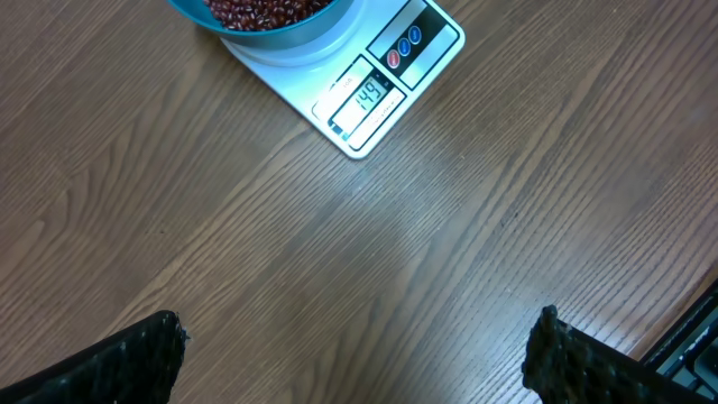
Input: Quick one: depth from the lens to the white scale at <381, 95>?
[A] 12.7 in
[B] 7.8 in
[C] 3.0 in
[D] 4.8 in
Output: [A] 12.7 in
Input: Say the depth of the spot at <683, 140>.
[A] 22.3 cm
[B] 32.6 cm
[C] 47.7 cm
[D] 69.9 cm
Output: [B] 32.6 cm
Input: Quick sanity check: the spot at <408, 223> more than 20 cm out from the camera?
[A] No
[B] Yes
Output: [B] Yes
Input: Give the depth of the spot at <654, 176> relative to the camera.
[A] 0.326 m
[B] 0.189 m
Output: [A] 0.326 m
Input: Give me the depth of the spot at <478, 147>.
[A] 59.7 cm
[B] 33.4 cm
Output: [B] 33.4 cm
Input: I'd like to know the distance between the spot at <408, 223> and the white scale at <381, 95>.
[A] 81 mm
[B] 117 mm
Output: [B] 117 mm
